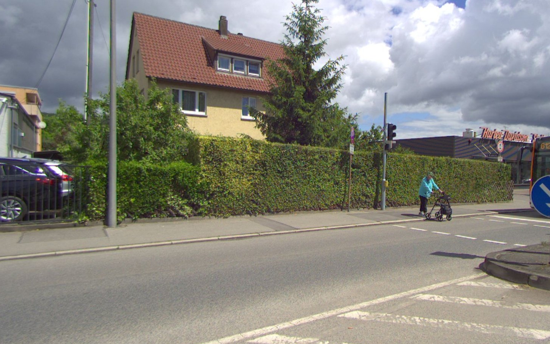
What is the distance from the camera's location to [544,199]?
16.8ft

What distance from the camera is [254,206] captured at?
11.4 m

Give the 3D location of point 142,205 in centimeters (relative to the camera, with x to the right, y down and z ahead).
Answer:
(-333, 80, 978)

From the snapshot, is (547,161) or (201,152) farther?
(547,161)

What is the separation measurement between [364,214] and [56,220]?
328 inches

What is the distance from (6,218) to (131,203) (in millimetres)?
2482

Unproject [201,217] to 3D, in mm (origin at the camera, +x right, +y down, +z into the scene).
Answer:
(-1993, 1193, 10444)

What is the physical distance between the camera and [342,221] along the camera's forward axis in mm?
10372

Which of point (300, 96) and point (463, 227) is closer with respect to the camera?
point (463, 227)

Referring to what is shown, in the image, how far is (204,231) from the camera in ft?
28.3

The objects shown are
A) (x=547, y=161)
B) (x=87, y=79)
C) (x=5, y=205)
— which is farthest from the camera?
(x=547, y=161)

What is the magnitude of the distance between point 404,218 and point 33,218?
977cm

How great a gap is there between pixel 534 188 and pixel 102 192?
894cm

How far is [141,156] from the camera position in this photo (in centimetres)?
974

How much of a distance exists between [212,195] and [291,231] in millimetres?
2883

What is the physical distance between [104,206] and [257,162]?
424 cm

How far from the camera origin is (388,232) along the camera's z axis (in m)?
9.05

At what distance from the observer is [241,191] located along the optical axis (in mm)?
11048

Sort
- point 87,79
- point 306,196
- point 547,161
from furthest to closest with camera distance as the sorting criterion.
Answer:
1. point 547,161
2. point 306,196
3. point 87,79

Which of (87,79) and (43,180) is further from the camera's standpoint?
(87,79)

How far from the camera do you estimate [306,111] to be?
1532 cm

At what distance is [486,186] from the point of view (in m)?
17.7

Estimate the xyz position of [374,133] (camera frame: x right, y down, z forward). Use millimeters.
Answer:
(7020, -2559, 25845)
